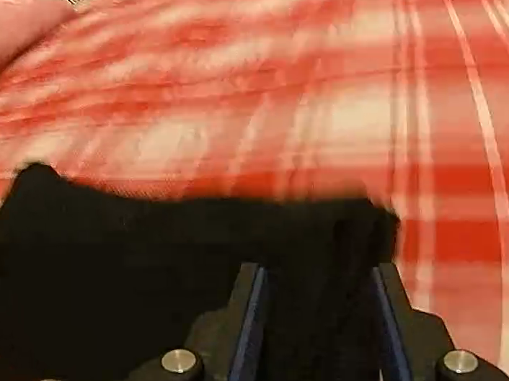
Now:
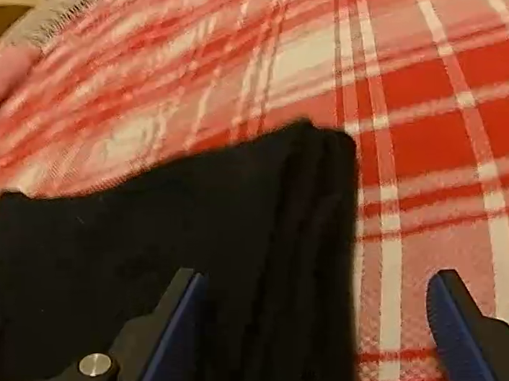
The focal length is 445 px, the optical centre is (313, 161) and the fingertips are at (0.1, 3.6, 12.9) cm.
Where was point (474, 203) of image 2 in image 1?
[494, 301]
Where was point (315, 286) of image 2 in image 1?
[359, 355]
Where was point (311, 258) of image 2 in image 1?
[357, 328]
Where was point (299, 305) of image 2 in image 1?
[346, 357]
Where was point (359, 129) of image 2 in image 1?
[405, 203]
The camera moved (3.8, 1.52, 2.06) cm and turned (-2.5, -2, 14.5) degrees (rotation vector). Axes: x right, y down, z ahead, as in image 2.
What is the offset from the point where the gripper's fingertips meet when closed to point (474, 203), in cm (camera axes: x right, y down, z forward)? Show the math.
Match in image 1: (494, 301)
Lens distortion: too large to triangulate
Depth ≈ 15.5 cm
Right of the camera ≈ 5.9 cm
Down from the camera ≈ 1.5 cm
Offset = (right, down, depth) - fingertips = (5.9, 1.5, 15.5) - (0.1, 3.6, 12.9) = (5.8, -2.1, 2.6) cm
Between the fingers? no
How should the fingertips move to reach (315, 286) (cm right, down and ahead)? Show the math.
Match in image 1: (359, 355)
Lens distortion: significant, but it mostly cancels in the depth
Corrected for the turn = (359, 355) rotated by (2.5, 2, -14.5) degrees = (418, 314)
Disparity in x = 418 - 315 = 103 px
Pixels from centre = 418 - 313 = 105 px
Depth = (focal length * move right - pixels from centre * move ahead) / disparity = (445 * 3.8 - 105 * 2.06) / 103 = (1691 - 216.3) / 103 = 1474.7 / 103 = 14.3 cm
Right of the camera = (x - centre x) * depth / focal length = (315 - 313) * 14.3 / 445 = 0.1 cm
Down from the camera = (y - centre y) * depth / focal length = (286 - 161) * 14.3 / 445 = 4.0 cm
Offset = (right, down, depth) - fingertips = (0.1, 4.0, 14.3) - (0.1, 3.6, 12.9) = (0.0, 0.4, 1.4) cm
Between the fingers? maybe
